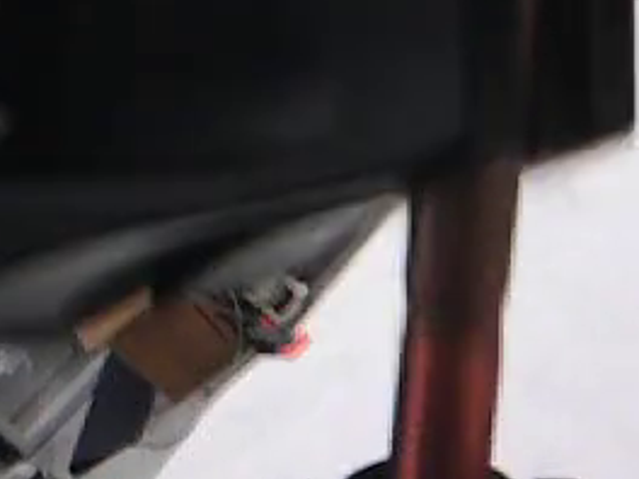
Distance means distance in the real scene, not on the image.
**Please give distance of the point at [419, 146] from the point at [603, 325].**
Roughly 0.475 m.

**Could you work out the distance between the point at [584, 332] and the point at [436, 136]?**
Roughly 0.481 m.

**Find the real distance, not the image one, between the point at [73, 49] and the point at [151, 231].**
Roughly 0.020 m.

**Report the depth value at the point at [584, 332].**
Roughly 0.565 m.

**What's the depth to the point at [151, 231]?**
Roughly 0.123 m.

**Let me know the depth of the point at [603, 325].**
Roughly 0.558 m.

